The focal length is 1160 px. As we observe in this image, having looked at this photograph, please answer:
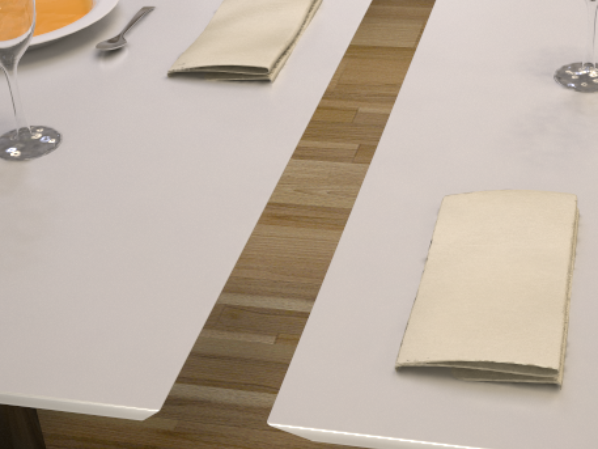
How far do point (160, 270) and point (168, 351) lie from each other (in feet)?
0.42

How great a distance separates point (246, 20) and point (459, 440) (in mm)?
856

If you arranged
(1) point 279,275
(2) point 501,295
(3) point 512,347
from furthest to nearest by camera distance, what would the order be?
(1) point 279,275, (2) point 501,295, (3) point 512,347

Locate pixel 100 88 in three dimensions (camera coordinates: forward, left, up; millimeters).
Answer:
(1503, 255, 175)

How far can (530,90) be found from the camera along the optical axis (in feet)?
4.64

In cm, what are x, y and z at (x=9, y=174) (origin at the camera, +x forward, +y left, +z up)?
(134, 33, 6)

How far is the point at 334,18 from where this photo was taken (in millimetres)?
1637

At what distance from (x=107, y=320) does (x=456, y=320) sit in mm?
324

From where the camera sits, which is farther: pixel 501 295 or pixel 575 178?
pixel 575 178

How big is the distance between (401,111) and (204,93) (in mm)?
256

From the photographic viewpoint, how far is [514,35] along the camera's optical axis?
1.55 meters

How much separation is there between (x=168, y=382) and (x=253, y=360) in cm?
120

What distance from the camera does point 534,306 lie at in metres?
1.03

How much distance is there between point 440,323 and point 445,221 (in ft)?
0.56

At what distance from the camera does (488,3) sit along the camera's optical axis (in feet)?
5.40

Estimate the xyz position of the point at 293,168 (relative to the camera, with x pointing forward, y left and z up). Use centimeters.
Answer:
(279, 1, 14)

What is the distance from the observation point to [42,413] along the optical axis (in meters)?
2.14

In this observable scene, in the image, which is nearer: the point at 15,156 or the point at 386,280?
the point at 386,280

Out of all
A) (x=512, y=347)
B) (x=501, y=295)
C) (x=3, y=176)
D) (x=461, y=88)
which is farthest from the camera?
(x=461, y=88)

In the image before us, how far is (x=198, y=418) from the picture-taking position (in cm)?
209

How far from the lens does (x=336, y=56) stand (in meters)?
1.53

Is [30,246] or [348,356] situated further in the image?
[30,246]

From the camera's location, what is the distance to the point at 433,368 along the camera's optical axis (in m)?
1.00
